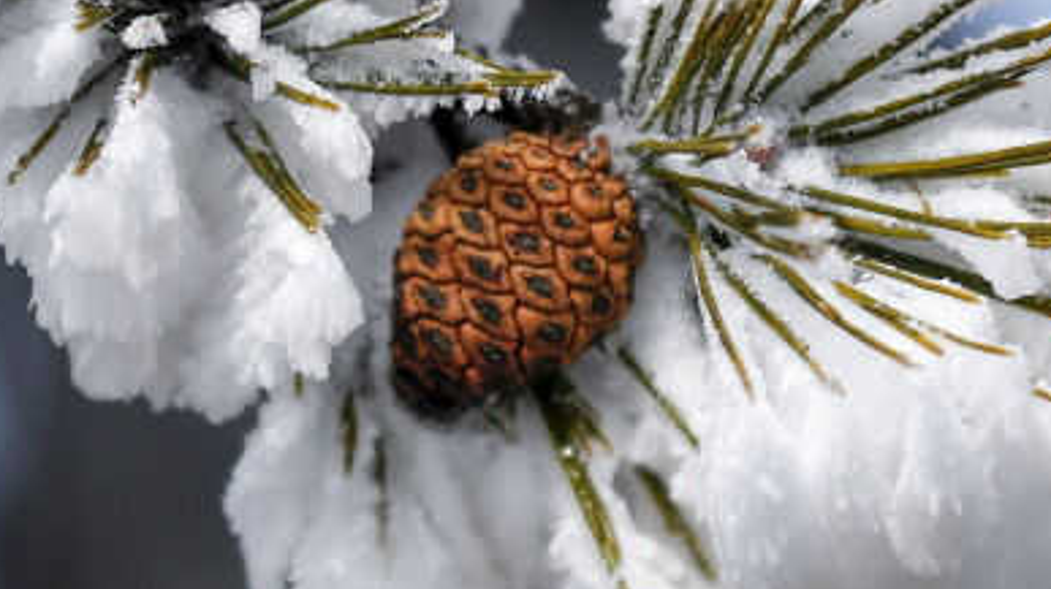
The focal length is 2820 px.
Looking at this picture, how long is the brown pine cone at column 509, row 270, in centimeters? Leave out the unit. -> 4.5
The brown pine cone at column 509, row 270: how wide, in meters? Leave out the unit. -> 0.030
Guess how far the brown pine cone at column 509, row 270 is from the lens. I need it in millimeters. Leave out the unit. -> 384
